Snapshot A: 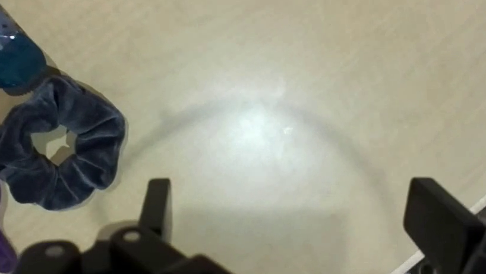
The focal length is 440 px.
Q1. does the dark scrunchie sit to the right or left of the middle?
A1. left

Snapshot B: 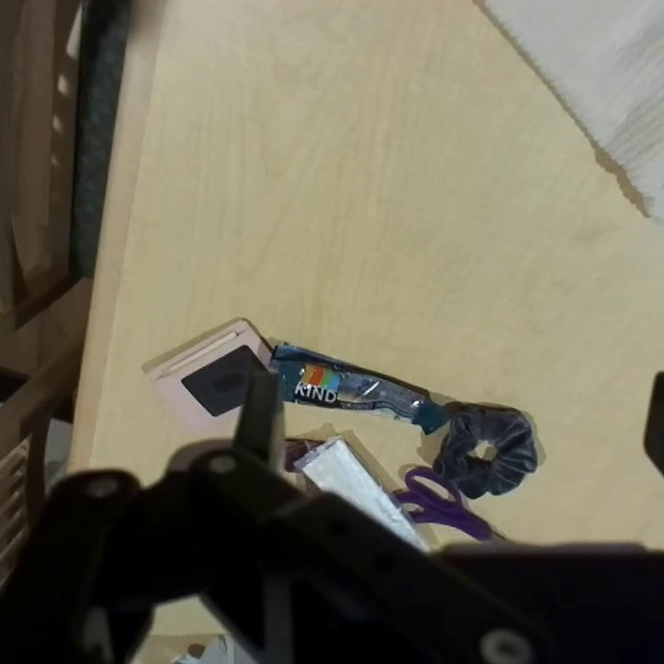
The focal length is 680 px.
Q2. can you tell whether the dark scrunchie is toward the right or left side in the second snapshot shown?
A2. right

